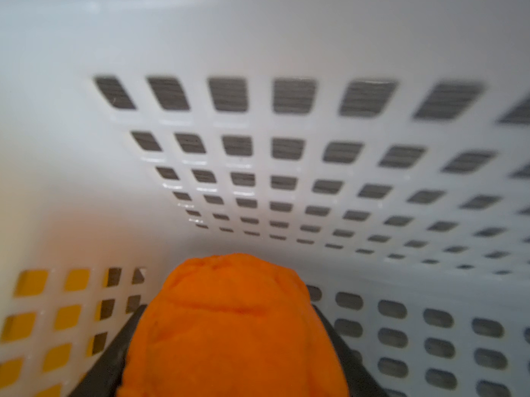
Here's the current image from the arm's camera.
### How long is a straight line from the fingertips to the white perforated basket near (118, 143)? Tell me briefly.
Around 7.3 centimeters to the white perforated basket.

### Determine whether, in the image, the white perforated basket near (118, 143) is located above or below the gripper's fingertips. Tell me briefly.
The white perforated basket near (118, 143) appears above the gripper's fingertips in the image.

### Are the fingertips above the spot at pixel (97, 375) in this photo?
Yes.

